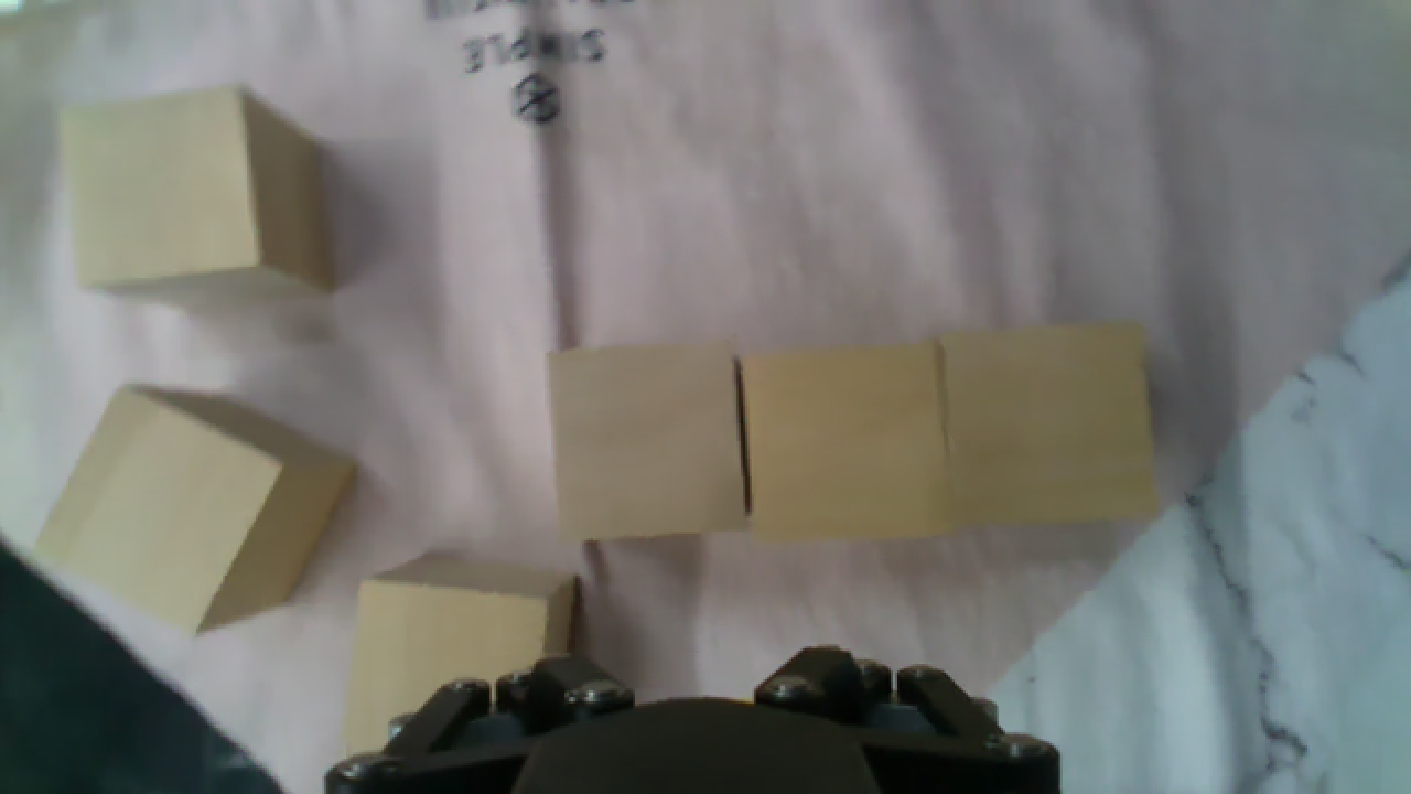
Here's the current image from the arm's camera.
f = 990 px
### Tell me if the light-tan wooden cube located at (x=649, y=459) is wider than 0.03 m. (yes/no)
Yes

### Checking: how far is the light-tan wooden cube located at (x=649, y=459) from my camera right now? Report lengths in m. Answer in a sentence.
I'd estimate 0.307 m.

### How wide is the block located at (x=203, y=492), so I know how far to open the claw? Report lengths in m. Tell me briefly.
0.079 m or so.

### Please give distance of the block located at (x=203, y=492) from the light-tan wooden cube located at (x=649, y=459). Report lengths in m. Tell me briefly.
About 0.138 m, straight-line.

